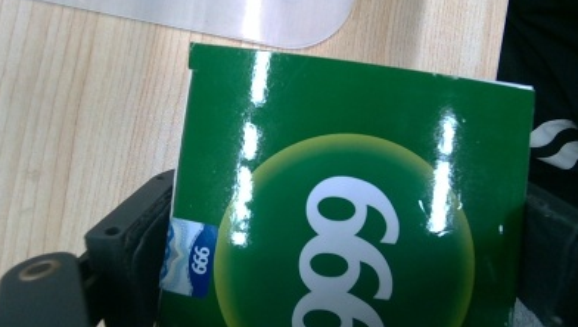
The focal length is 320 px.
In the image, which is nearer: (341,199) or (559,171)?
(341,199)

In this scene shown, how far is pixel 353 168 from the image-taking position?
0.069m

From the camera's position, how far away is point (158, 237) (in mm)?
73

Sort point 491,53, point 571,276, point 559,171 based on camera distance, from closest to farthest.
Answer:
1. point 571,276
2. point 491,53
3. point 559,171

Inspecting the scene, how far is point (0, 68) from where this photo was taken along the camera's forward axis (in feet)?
0.486

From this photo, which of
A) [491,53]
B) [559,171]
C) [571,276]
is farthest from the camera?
[559,171]

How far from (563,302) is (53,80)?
19.4cm

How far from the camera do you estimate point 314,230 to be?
0.070m

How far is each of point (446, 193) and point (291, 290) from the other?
4.0cm

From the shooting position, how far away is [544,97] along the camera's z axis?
0.236m

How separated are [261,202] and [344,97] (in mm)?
29

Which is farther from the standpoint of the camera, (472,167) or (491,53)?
(491,53)

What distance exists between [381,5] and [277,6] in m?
0.048

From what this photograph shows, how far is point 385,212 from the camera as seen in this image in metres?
0.069

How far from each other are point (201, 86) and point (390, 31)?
109 mm

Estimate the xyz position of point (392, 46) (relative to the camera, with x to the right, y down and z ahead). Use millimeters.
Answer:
(48, -54, 145)

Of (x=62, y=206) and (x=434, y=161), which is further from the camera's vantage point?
(x=62, y=206)

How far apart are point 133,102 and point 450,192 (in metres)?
0.136

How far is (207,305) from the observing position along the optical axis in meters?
0.072

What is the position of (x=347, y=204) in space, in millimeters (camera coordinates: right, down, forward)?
(13, 9, 69)

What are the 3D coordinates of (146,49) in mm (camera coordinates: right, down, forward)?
(-65, -52, 147)

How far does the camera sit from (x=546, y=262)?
6.5cm

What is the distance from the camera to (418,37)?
14.5 centimetres
